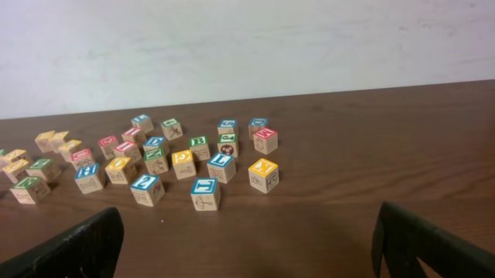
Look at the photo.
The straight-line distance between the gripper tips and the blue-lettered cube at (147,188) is 267 millimetres.
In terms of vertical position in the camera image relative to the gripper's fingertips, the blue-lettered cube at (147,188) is further up.
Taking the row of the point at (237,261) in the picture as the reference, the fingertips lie above it.
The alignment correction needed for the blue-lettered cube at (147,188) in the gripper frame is 129 millimetres left and 125 millimetres down.
